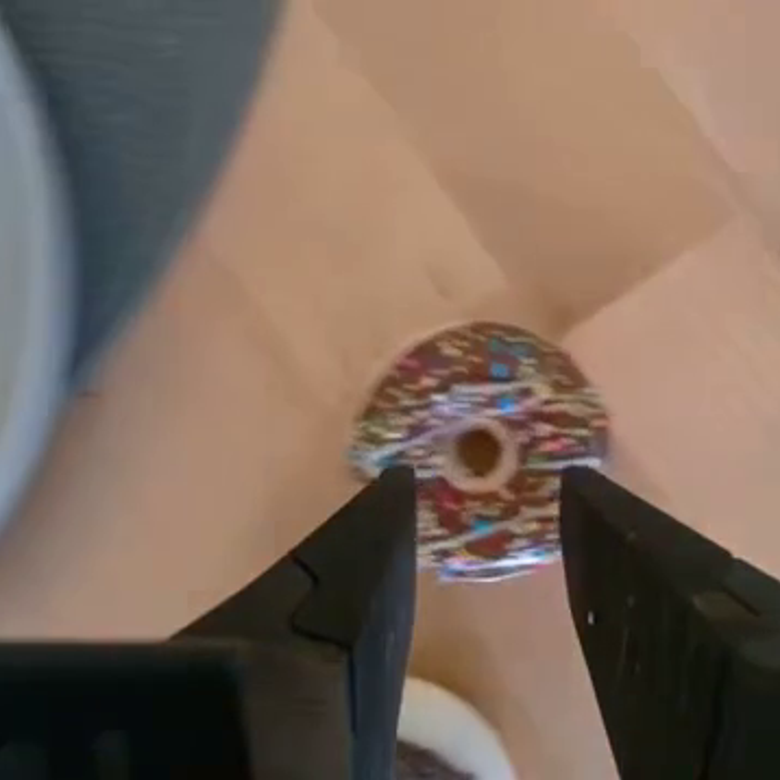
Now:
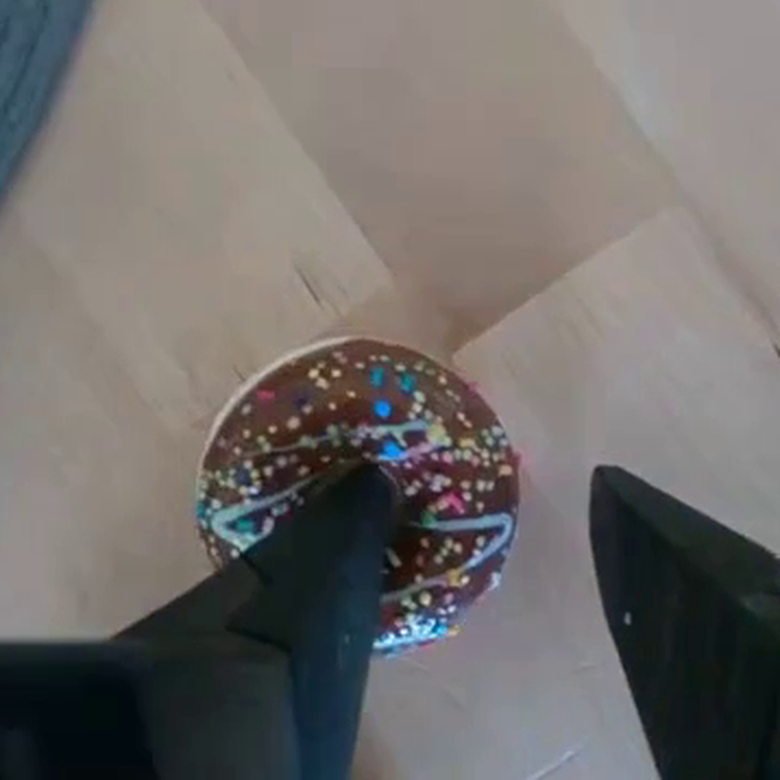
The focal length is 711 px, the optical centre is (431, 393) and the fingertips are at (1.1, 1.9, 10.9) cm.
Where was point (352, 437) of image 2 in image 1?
[474, 394]
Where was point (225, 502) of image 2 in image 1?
[373, 444]
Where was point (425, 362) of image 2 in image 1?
[533, 337]
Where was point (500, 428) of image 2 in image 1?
[594, 389]
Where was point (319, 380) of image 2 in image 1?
[448, 349]
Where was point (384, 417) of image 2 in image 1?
[500, 377]
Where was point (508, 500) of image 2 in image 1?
[602, 445]
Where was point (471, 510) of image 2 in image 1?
[572, 452]
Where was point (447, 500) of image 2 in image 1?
[551, 444]
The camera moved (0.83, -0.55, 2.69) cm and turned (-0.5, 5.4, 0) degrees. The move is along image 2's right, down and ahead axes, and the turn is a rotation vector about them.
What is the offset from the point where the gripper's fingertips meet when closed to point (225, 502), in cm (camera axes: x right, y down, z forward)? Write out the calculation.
Match in image 1: (373, 444)
Lens distortion: small
With the camera's turn undone = (373, 444) rotated by (0.5, -5.4, 0) degrees = (305, 438)
Parallax in x = 305 - 225 = 80 px
Pixels from centre = 305 - 431 = -126 px
Depth = (focal length * move right - pixels from centre * move ahead) / parallax = (711 * 0.83 - (-126) * 2.69) / 80 = (590.13 - (-338.94)) / 80 = 929.07 / 80 = 11.6 cm
Right of the camera = (x - centre x) * depth / focal length = (225 - 431) * 11.6 / 711 = -3.4 cm
Down from the camera = (y - centre y) * depth / focal length = (502 - 393) * 11.6 / 711 = 1.8 cm
Offset = (right, down, depth) - fingertips = (-3.4, 1.8, 11.6) - (1.1, 1.9, 10.9) = (-4.5, -0.1, 0.7) cm
Between the fingers? maybe
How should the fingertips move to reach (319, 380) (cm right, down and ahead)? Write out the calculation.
Match in image 1: (448, 349)
Lens distortion: small
With the camera's turn undone = (448, 349) rotated by (0.5, -5.4, 0) degrees = (381, 343)
Parallax in x = 381 - 319 = 62 px
Pixels from centre = 381 - 431 = -50 px
Depth = (focal length * move right - pixels from centre * move ahead) / parallax = (711 * 0.83 - (-50) * 2.69) / 62 = (590.13 - (-134.5)) / 62 = 724.63 / 62 = 11.7 cm
Right of the camera = (x - centre x) * depth / focal length = (319 - 431) * 11.7 / 711 = -1.8 cm
Down from the camera = (y - centre y) * depth / focal length = (380 - 393) * 11.7 / 711 = -0.2 cm
Offset = (right, down, depth) - fingertips = (-1.8, -0.2, 11.7) - (1.1, 1.9, 10.9) = (-2.9, -2.1, 0.8) cm
Between the fingers? maybe
